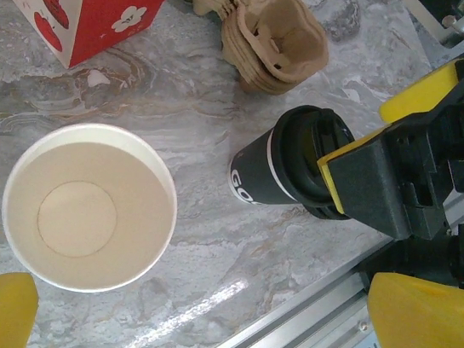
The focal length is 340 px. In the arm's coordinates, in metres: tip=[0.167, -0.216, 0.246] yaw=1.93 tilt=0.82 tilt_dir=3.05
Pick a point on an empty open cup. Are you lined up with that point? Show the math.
Empty open cup: pixel (89, 208)
Spot straight below the gripper: (128, 276)
Error right in the image: about -0.011 m
Error up in the image: about 0.048 m
Image right, in the arm's axes = (cos(yaw), sin(yaw)) = (cos(1.93), sin(1.93)) = (-0.352, 0.936)
Image up, in the arm's axes = (-sin(yaw), cos(yaw)) = (-0.936, -0.352)
Move = error right * image right + error up * image up = -0.011 * (-0.352, 0.936) + 0.048 * (-0.936, -0.352) = (-0.041, -0.027) m
New position = tip + move = (0.167, -0.216) + (-0.041, -0.027) = (0.126, -0.243) m
Distance to move = sqrt((-0.041)^2 + (-0.027)^2) = 0.049 m
Lined up (within 0.02 m)? 0.049 >= 0.02, so no
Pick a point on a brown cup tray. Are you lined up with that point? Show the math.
Brown cup tray: pixel (270, 29)
Spot straight below the gripper: (128, 276)
Error right in the image: about 0.179 m
Error up in the image: about 0.275 m
Image right, in the arm's axes = (cos(yaw), sin(yaw)) = (cos(1.93), sin(1.93)) = (-0.352, 0.936)
Image up, in the arm's axes = (-sin(yaw), cos(yaw)) = (-0.936, -0.352)
Move = error right * image right + error up * image up = 0.179 * (-0.352, 0.936) + 0.275 * (-0.936, -0.352) = (-0.320, 0.071) m
New position = tip + move = (0.167, -0.216) + (-0.320, 0.071) = (-0.153, -0.145) m
Distance to move = sqrt((-0.320)^2 + 0.071^2) = 0.328 m
Lined up (within 0.02 m)? 0.328 >= 0.02, so no
